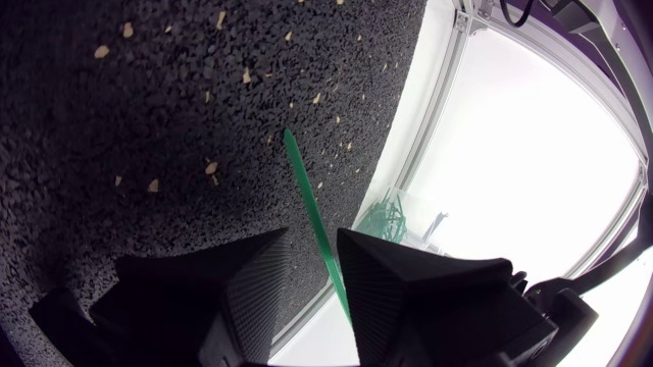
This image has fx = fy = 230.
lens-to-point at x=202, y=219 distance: 8.2 centimetres
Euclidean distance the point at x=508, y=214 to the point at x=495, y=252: 15.3 centimetres
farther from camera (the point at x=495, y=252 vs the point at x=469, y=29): the point at x=495, y=252
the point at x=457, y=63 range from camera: 42.5 centimetres
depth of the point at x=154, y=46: 3.8 centimetres
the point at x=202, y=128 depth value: 6.4 centimetres
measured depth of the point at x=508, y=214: 49.5 centimetres
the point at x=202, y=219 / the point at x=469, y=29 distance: 58.7 centimetres
